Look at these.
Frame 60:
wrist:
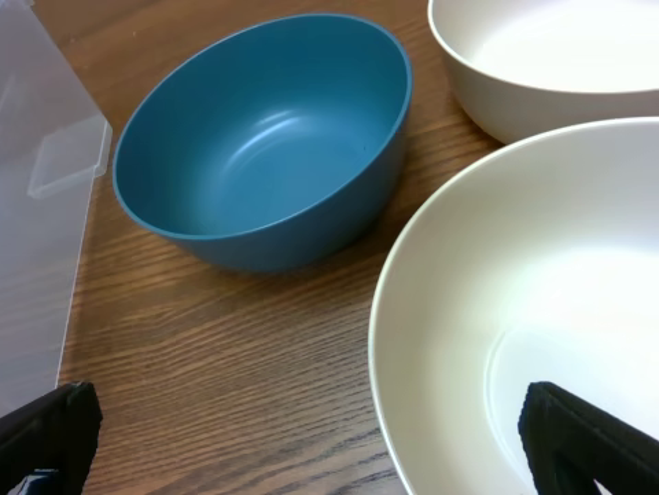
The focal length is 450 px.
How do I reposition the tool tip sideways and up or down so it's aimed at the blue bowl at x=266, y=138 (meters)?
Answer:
0.027m to the left / 0.011m up
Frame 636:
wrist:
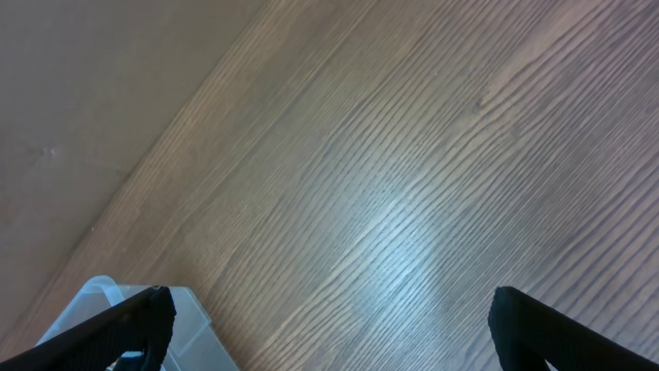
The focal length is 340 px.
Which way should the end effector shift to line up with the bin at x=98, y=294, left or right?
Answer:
left
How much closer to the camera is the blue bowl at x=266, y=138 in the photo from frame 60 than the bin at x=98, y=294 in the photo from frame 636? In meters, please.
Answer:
0.070m
